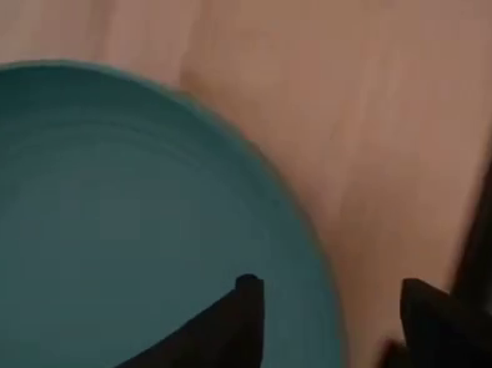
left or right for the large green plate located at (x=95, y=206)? Left.
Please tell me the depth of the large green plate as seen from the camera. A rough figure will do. 7 inches.
